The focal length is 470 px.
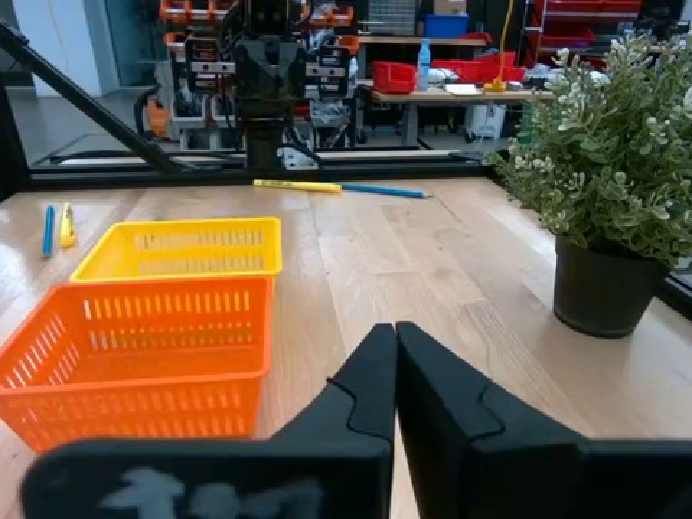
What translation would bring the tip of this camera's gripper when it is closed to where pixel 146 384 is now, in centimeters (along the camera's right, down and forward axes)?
(-11.4, 4.5, 12.9)

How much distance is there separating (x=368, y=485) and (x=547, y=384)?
330mm

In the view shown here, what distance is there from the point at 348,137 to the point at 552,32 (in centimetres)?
272.8

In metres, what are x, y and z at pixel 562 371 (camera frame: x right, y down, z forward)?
(0.159, 0.082, 0.339)

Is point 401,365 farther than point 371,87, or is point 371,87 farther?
point 371,87

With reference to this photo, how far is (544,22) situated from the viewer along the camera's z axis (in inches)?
154.43

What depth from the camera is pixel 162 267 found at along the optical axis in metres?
0.45

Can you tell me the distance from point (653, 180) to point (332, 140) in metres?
2.13

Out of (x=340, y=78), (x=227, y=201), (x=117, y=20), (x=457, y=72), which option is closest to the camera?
(x=340, y=78)

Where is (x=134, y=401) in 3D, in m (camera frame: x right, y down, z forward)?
(-0.112, 0.075, 0.244)

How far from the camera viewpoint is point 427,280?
456mm

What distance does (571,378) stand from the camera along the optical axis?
0.33 meters

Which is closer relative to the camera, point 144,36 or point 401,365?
point 401,365

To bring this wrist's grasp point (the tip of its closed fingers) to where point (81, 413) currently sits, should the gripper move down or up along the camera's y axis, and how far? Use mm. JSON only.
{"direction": "down", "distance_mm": 63}

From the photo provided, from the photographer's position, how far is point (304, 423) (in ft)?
0.20

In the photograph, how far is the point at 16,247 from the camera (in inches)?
19.82

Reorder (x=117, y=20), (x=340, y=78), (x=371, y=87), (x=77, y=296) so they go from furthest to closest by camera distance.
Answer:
(x=117, y=20)
(x=371, y=87)
(x=340, y=78)
(x=77, y=296)

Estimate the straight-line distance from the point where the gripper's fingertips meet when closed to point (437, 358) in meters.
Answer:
0.03

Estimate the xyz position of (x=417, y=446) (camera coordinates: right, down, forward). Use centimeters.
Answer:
(1.3, 3.3, 8.1)

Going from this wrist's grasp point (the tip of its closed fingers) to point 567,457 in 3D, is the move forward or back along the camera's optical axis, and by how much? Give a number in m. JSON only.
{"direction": "back", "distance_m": 0.073}

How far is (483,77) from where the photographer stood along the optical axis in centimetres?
251.2

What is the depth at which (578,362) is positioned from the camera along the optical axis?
0.35 meters

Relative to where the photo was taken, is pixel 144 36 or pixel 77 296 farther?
pixel 144 36

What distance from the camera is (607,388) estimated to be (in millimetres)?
322

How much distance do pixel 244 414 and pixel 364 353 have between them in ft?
0.64

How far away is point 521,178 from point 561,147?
0.124ft

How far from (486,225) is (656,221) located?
0.31 metres
